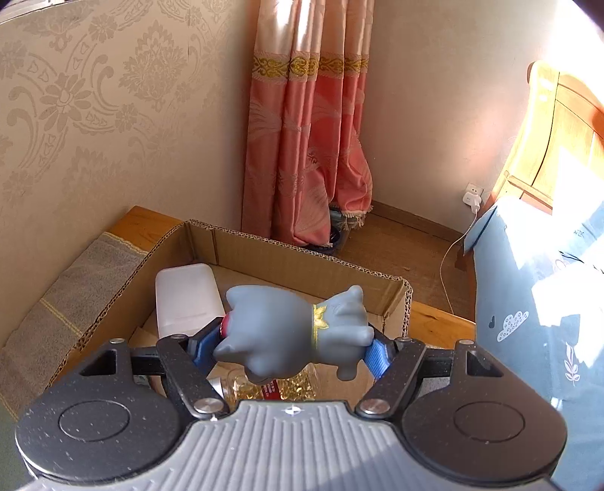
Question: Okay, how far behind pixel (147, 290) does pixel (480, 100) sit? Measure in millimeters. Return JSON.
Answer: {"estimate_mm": 556}

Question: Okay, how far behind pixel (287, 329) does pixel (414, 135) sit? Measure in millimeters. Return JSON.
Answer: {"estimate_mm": 930}

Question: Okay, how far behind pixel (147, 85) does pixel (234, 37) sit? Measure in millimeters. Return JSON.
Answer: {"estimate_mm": 136}

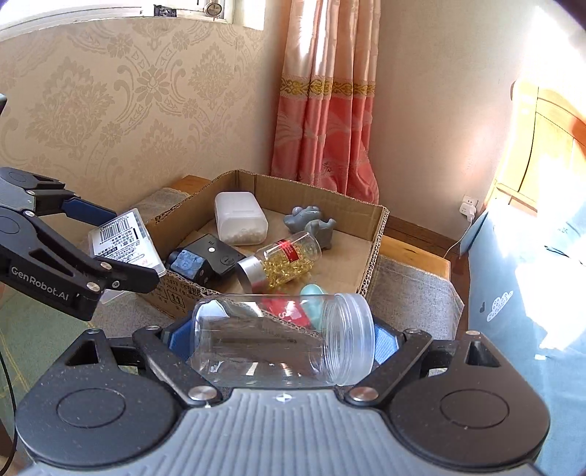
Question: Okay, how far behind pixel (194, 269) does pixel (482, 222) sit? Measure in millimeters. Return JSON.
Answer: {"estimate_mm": 715}

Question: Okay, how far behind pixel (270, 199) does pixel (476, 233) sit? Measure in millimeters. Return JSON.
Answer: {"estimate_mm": 581}

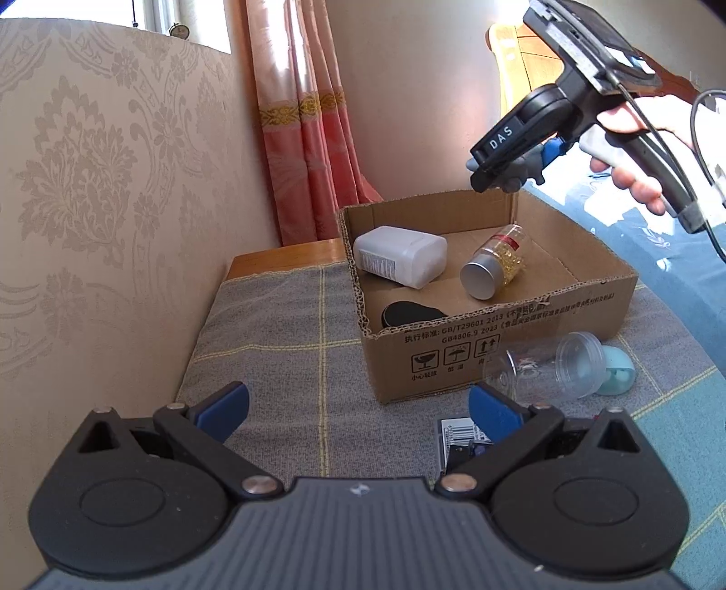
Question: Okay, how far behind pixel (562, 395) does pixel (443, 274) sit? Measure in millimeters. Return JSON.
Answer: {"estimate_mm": 145}

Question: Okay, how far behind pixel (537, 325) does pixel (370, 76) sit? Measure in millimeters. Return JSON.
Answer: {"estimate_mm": 908}

